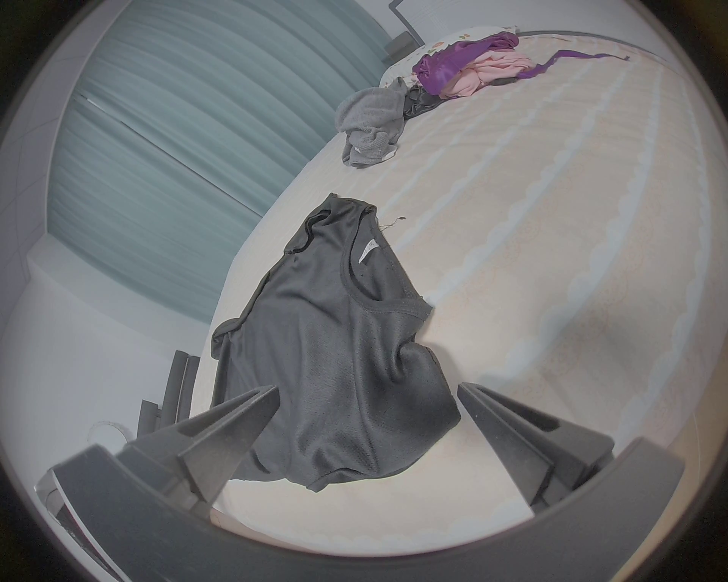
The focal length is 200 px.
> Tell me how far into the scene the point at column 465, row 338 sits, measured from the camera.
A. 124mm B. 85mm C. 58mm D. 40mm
A
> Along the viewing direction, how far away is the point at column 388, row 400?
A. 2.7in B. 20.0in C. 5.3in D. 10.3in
C
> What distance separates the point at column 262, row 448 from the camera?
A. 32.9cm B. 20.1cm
B
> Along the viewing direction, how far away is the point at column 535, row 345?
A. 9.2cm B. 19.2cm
A
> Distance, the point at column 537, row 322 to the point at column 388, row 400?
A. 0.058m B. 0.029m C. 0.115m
C
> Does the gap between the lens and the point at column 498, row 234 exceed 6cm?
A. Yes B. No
A
